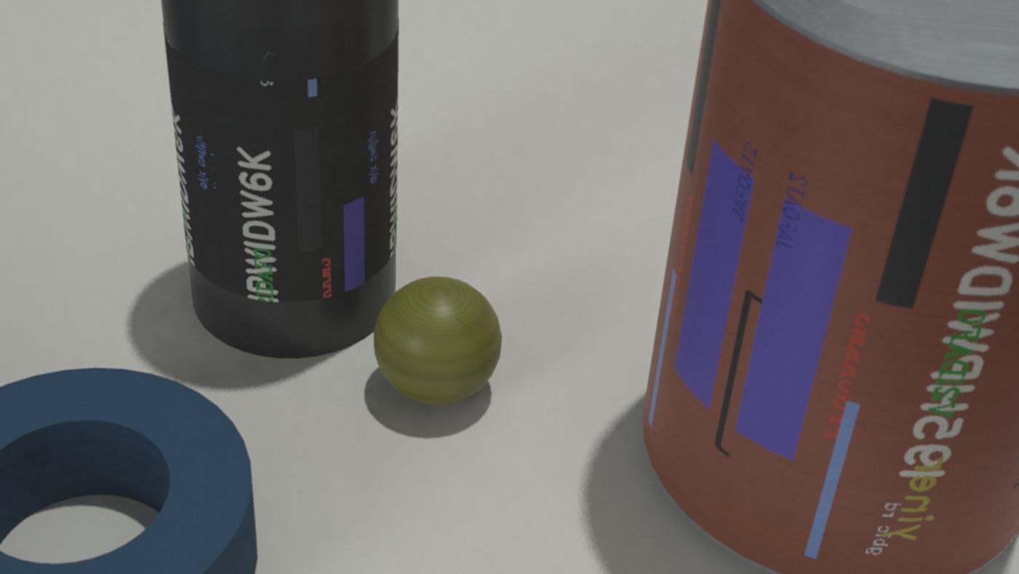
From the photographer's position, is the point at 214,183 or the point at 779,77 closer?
the point at 779,77

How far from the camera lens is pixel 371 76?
0.268 meters

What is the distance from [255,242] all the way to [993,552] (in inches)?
5.77

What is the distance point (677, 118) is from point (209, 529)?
186 mm

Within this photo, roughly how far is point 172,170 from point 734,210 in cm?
16.8

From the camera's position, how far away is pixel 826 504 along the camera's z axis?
244 mm

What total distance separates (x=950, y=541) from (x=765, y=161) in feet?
0.260

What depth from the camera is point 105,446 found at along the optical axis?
26.1 centimetres

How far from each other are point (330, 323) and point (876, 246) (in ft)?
0.407

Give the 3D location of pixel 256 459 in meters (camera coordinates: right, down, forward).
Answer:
(-0.048, 0.032, 0.278)

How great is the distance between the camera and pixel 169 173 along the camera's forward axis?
13.68 inches

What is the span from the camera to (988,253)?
0.684ft

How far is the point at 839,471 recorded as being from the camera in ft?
0.783

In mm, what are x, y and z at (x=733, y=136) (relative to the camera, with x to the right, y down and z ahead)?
(33, -22, 221)

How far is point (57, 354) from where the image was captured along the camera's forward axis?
11.70 inches

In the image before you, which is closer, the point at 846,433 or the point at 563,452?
the point at 846,433

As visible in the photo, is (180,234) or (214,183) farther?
(180,234)

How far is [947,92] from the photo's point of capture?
19.3 cm

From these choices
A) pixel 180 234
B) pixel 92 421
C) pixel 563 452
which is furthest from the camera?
pixel 180 234

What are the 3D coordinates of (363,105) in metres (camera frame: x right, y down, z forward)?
(-0.027, -0.033, 0.270)

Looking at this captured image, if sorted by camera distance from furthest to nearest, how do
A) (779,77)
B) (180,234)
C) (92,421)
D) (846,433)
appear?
(180,234)
(92,421)
(846,433)
(779,77)

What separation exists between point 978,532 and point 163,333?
0.535 feet

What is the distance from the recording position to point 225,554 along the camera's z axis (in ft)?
0.779
